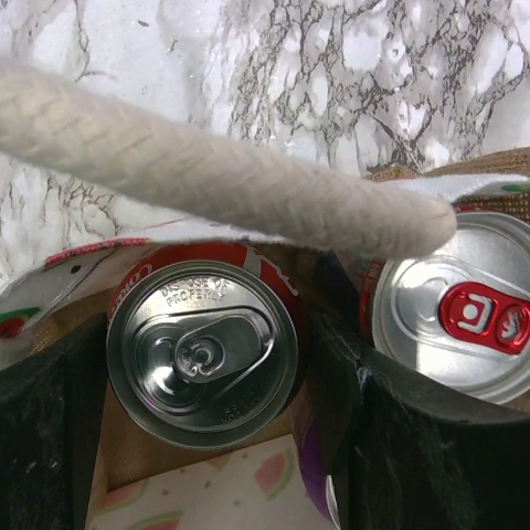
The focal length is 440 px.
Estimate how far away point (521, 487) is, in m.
0.045
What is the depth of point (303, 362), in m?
0.127
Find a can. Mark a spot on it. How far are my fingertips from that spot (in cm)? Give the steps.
Where the fingertips would meet: at (210, 320), depth: about 14.9 cm
Can: at (208, 331), depth: about 12.1 cm
Ahead = object depth - fingertip depth = 12.1 - 14.9 = -2.8 cm
Right of the fingertips: about 0.1 cm
Down from the fingertips: about 0.0 cm
Distance = sqrt(ahead^2 + right^2 + down^2) = sqrt((-2.8)^2 + 0.1^2 + 0.0^2) = 2.8 cm
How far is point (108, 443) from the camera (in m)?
0.252
